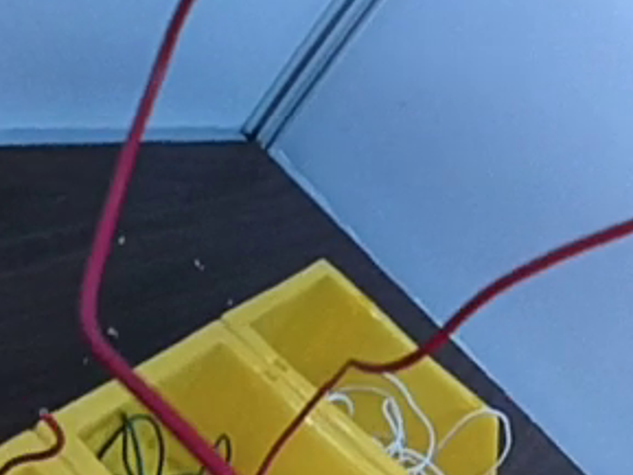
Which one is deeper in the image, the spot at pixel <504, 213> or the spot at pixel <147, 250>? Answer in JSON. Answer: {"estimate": "spot at pixel <504, 213>"}
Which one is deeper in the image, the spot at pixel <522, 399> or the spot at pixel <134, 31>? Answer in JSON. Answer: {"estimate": "spot at pixel <522, 399>"}
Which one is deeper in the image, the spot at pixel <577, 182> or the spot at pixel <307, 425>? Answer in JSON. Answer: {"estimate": "spot at pixel <577, 182>"}
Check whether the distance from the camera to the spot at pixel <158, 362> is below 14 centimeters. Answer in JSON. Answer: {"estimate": false}
